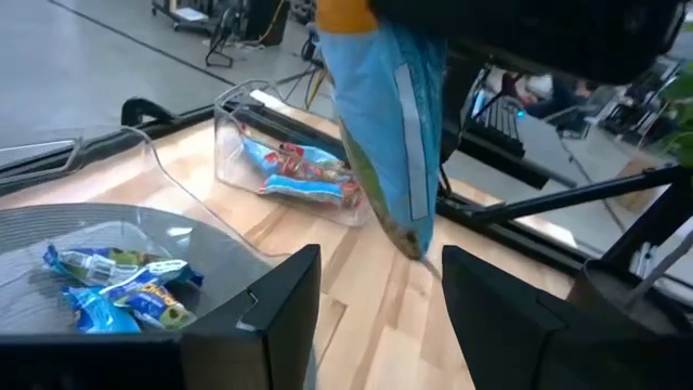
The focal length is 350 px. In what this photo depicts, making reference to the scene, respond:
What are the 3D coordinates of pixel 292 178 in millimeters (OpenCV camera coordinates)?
(-83, -29, 512)

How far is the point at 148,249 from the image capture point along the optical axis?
1.143 feet

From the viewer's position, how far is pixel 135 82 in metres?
2.452

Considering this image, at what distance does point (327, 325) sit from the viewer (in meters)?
0.352

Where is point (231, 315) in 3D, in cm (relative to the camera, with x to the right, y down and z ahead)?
(-2.1, 2.1, 6.3)

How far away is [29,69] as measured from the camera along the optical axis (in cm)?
212.9

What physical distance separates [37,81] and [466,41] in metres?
2.807

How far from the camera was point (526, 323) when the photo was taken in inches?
2.49

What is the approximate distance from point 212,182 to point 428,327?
0.335 metres

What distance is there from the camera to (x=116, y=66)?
8.380 ft

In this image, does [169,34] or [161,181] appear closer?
[161,181]

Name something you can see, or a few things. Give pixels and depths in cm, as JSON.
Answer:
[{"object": "bar", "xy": [391, 119], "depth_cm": 8.0}]

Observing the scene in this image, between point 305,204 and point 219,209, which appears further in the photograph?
point 305,204

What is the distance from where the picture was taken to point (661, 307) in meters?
0.398

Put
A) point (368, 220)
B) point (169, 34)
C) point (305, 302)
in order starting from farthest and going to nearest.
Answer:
point (169, 34) > point (368, 220) > point (305, 302)

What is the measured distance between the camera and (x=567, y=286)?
1.835 feet

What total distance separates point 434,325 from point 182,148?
0.430 m

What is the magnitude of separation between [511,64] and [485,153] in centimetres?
84.6
